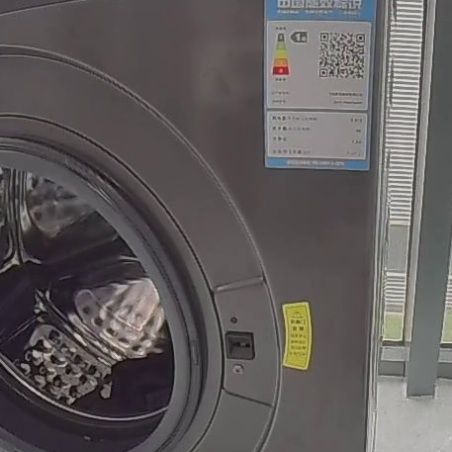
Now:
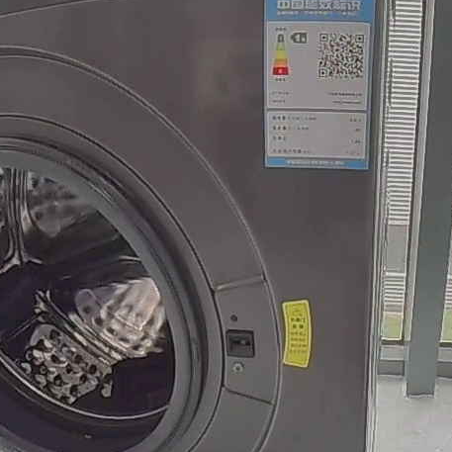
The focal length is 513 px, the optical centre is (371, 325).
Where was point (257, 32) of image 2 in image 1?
[257, 31]
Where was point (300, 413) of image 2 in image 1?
[300, 415]
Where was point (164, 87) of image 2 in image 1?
[164, 87]
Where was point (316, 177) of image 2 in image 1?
[317, 178]
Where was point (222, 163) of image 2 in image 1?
[221, 164]
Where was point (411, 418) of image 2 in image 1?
[412, 419]
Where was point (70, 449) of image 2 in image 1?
[69, 450]
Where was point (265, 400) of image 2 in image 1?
[265, 402]
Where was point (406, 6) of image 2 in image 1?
[407, 6]
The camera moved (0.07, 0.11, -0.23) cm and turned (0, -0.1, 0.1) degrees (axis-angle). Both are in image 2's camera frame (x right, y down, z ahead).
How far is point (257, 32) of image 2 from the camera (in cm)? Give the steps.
Match in image 1: (257, 31)
Lens distortion: too large to triangulate
Depth ~ 28.2 cm
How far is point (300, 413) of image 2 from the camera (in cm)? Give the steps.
Match in image 1: (300, 415)
Lens distortion: small
With the camera's turn undone = (300, 415) rotated by (0, 0.1, -0.1) degrees = (301, 415)
Parallax in y = 415 - 413 = 2 px, too small to triangulate
Depth ~ 40.8 cm
